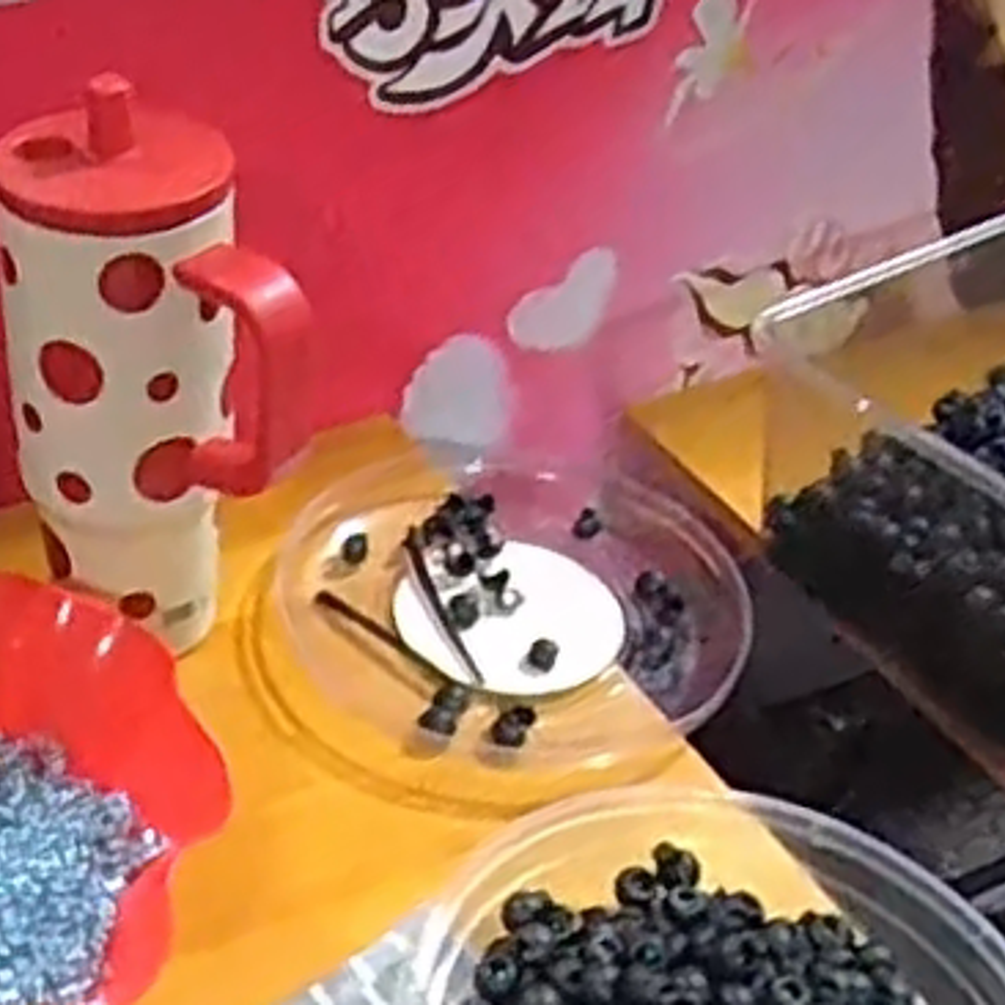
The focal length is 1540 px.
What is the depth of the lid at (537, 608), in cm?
67.0
